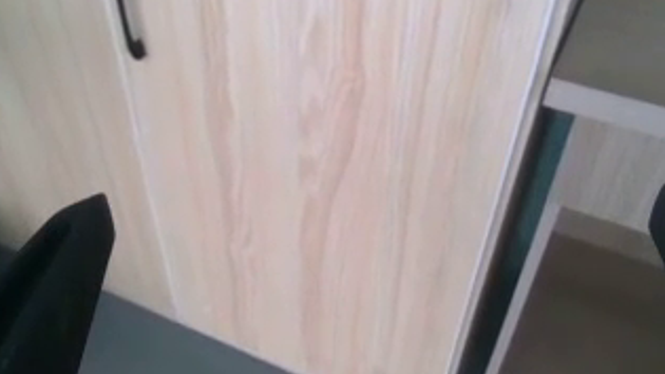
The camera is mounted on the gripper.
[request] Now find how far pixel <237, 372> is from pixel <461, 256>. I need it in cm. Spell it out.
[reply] fifty-five centimetres
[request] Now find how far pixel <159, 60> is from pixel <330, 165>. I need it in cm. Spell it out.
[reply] twenty-two centimetres
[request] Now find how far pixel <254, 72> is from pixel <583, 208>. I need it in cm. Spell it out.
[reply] thirty-five centimetres
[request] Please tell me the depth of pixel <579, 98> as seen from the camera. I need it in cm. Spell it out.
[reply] fifty-nine centimetres
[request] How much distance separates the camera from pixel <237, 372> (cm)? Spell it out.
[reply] one hundred fifteen centimetres
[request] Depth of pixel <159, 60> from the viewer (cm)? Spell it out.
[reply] seventy-six centimetres
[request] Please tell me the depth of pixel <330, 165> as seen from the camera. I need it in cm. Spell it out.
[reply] seventy-six centimetres
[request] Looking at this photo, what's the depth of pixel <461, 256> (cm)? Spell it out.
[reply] seventy-six centimetres
